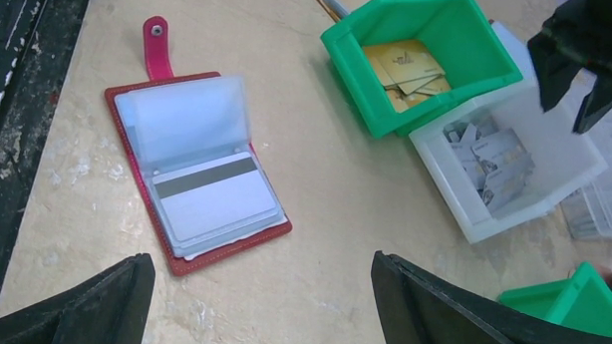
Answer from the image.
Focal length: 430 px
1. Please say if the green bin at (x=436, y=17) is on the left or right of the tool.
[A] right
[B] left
[A] right
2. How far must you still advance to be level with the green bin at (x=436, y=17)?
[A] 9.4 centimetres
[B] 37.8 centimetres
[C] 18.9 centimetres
[B] 37.8 centimetres
